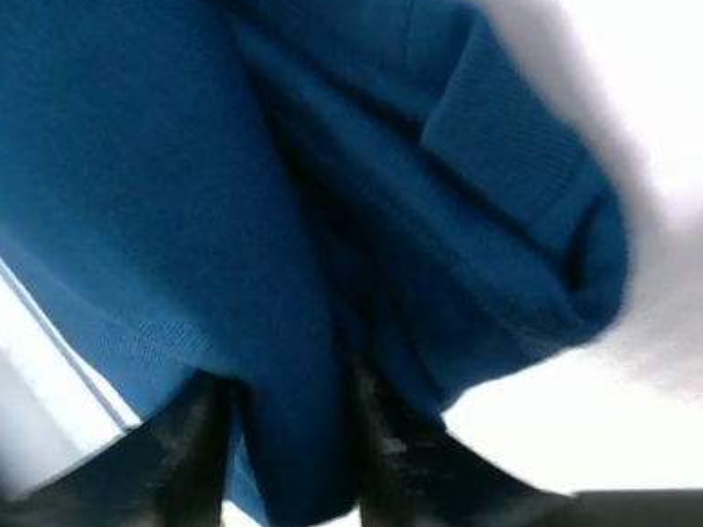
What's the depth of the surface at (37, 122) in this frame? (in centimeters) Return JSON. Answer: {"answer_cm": 12.9}
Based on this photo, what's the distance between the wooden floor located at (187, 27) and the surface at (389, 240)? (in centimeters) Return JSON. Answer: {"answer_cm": null}
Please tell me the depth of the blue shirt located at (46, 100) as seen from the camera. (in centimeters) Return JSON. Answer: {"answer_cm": 12.9}
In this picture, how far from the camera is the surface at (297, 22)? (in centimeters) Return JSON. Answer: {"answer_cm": 13.8}
